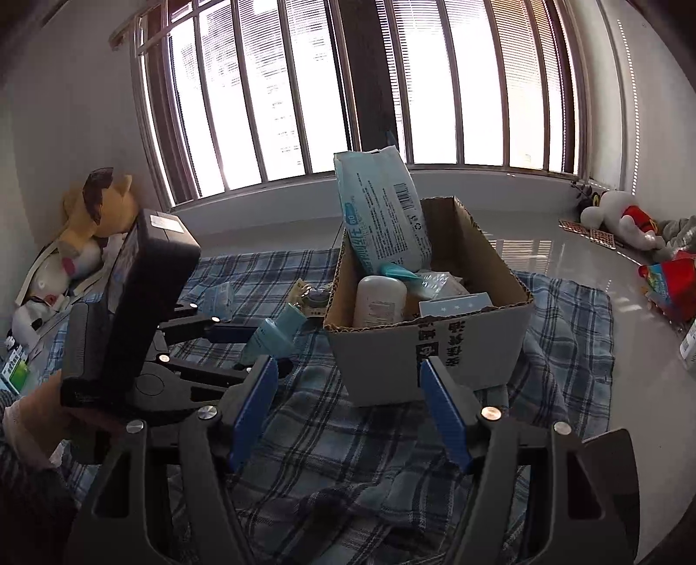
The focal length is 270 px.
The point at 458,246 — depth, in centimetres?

28.7 cm

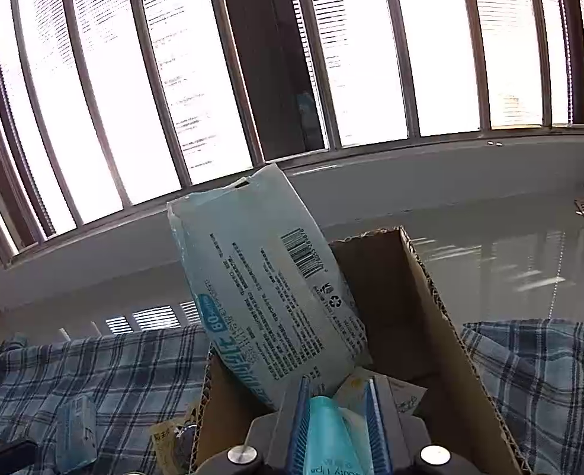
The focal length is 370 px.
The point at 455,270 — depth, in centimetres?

36.3 cm

